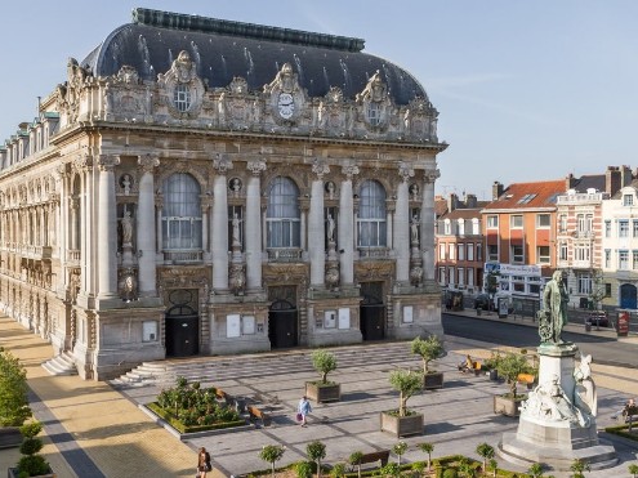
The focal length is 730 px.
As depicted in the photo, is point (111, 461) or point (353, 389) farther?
point (353, 389)

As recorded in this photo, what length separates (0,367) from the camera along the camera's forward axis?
32401mm

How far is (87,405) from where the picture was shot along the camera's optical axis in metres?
41.3

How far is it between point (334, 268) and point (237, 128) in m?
13.1

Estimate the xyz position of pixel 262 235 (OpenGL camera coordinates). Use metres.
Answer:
(-4.23, 0.29, -54.34)

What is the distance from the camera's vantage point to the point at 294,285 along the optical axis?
55.9m

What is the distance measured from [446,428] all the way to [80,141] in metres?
31.3

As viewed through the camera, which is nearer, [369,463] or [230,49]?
[369,463]

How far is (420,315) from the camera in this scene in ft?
199

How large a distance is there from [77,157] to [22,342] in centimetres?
2142

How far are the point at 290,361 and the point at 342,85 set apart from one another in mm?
23215

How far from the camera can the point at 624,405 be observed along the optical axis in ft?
138

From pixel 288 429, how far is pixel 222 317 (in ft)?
55.2

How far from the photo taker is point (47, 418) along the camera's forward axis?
126 feet

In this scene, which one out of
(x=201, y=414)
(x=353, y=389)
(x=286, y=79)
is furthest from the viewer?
(x=286, y=79)

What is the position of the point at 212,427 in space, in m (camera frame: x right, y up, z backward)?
(-5.25, -9.24, -35.71)

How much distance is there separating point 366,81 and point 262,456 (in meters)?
40.1

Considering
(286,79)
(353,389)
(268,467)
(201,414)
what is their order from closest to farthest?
1. (268,467)
2. (201,414)
3. (353,389)
4. (286,79)

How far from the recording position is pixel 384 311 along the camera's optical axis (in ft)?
197

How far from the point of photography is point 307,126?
182 ft

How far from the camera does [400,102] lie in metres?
62.2

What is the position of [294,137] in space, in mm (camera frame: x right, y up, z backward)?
(-1833, 7597, -54439)
